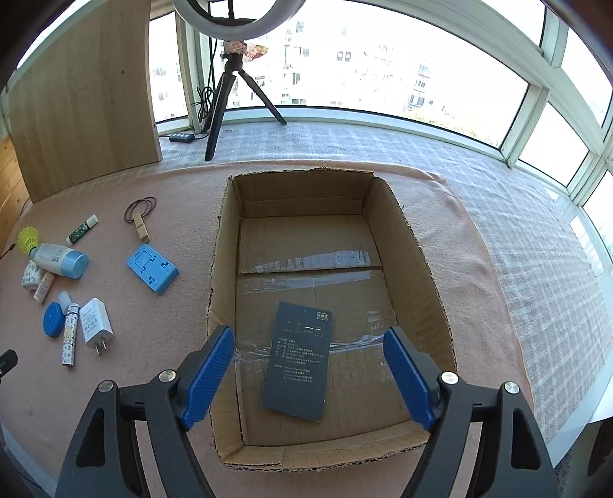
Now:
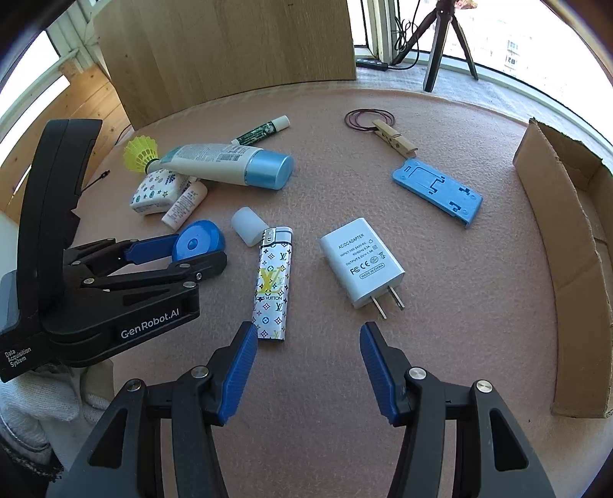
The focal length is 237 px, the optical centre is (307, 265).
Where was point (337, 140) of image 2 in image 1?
[114, 234]
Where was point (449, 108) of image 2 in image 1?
[211, 176]
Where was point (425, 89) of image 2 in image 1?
[205, 158]
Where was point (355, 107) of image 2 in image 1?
[137, 198]
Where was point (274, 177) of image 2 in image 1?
[71, 272]
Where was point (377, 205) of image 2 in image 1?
[115, 285]
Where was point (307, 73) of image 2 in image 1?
[127, 161]
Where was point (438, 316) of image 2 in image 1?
[130, 355]
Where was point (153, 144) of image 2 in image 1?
[34, 232]
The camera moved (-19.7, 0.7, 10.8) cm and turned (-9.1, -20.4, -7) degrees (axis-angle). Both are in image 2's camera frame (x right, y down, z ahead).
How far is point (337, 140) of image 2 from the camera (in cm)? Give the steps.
Match in image 1: (114, 234)
Lens distortion: too large to triangulate
Depth ≈ 21.7 cm
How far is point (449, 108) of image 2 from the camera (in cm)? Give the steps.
Match in image 1: (211, 176)
Lens distortion: too large to triangulate
Depth ≈ 21.8 cm
